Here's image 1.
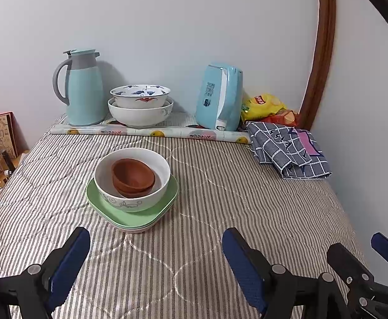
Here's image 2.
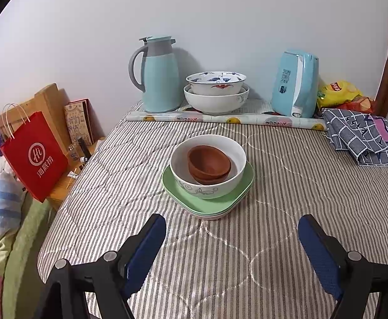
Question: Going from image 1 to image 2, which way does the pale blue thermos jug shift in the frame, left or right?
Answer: Right

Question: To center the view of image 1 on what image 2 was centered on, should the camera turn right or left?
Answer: Left

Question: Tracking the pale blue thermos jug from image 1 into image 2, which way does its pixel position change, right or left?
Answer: Right

